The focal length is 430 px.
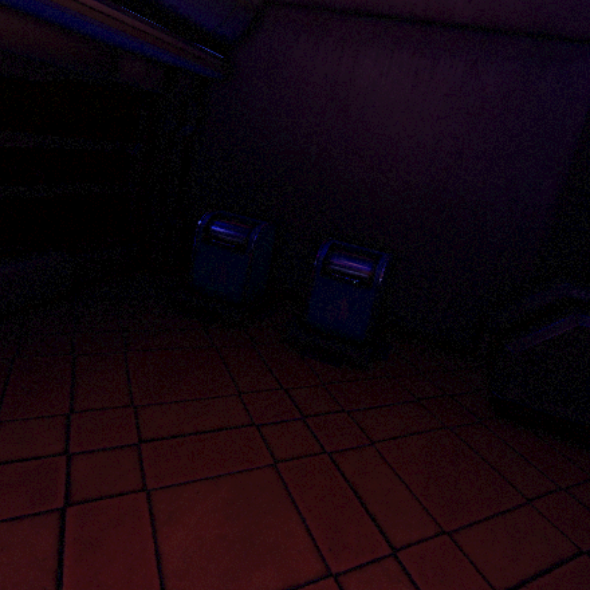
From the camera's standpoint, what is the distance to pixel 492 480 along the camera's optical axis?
356 centimetres

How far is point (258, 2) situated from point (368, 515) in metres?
6.00

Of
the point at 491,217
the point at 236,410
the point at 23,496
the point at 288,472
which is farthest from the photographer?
the point at 491,217

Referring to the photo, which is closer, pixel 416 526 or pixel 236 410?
pixel 416 526

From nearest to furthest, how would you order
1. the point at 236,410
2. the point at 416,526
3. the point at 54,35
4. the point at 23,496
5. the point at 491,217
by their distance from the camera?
the point at 23,496, the point at 416,526, the point at 236,410, the point at 54,35, the point at 491,217

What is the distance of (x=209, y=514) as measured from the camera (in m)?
2.88

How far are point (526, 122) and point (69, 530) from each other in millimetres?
5722

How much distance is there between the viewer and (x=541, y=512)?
3315 millimetres

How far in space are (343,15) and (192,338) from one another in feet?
14.9

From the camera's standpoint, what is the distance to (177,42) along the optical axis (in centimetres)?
480

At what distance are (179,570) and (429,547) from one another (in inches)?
59.8

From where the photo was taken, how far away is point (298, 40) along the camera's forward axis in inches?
217

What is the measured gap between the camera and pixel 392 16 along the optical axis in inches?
200

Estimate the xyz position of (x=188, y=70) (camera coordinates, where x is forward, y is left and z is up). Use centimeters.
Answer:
(578, 148, 316)

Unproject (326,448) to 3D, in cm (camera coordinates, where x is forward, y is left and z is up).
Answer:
(360, -27, -120)

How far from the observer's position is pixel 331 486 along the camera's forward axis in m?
3.24

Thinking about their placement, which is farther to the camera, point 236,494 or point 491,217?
point 491,217

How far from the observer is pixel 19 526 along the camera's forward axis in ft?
8.62

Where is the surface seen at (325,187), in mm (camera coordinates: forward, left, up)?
(5935, -446, 1559)

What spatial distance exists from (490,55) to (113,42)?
14.4ft

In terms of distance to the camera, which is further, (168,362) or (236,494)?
(168,362)

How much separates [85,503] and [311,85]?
519cm

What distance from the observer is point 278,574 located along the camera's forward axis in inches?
102
